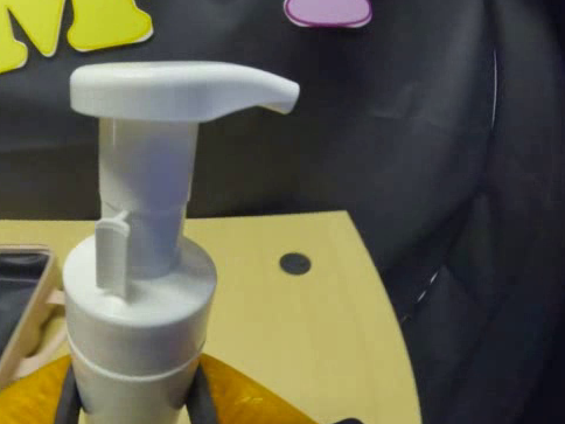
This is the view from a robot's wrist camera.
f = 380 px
Operator: Am I right that the white pump bottle at x=144, y=311 is closer to the camera than the spot at pixel x=48, y=82, or not?
Options: No | Yes
Robot: Yes
Operator: distance from camera to the spot at pixel x=418, y=238?
Options: 1559 millimetres | 898 millimetres
Robot: 898 millimetres
Operator: Work out how far the spot at pixel x=206, y=275 is from the camera's viewpoint.
Options: 295 millimetres | 56 millimetres | 169 millimetres | 97 millimetres
Robot: 97 millimetres
